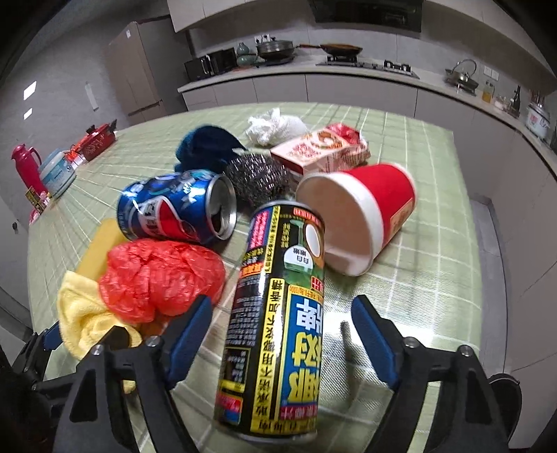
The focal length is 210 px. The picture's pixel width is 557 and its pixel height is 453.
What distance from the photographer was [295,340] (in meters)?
0.09

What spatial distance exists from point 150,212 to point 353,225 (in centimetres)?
14.8

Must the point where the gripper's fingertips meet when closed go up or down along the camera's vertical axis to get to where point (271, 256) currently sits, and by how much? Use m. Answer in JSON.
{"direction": "up", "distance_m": 0.028}

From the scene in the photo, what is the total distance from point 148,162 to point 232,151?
10.63 inches

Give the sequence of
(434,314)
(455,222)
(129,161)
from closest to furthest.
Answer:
(434,314)
(455,222)
(129,161)

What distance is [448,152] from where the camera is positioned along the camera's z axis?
0.23 meters

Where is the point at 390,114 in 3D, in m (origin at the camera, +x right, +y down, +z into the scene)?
(0.211, -0.240, 0.317)

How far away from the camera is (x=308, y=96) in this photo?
127.9cm

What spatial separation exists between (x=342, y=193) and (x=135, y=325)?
0.17 meters

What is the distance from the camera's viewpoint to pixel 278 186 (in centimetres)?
17.9

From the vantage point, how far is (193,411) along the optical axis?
0.10 meters

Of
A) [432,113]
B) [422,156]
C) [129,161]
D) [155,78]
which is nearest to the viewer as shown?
[422,156]

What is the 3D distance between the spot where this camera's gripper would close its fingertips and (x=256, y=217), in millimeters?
53

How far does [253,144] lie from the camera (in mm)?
291

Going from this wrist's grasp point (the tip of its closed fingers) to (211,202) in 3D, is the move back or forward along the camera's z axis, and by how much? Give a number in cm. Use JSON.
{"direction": "forward", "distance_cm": 2.2}

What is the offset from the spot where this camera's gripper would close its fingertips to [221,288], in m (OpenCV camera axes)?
(-0.044, -0.002, 0.019)

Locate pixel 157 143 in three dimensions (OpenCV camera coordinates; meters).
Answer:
(-0.285, -0.226, 0.399)

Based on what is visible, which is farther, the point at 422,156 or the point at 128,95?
the point at 128,95

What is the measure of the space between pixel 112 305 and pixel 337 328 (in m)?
0.16

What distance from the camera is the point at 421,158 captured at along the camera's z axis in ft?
0.74

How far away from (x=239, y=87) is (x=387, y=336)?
1892mm

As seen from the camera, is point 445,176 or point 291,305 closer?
point 291,305

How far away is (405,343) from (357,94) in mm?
1531

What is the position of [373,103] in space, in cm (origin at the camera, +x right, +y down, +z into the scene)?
(62.0, -91.9, 111.9)

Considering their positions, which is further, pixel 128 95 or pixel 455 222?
pixel 128 95

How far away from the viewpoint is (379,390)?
0.319 ft

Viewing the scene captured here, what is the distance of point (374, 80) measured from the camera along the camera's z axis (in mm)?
981
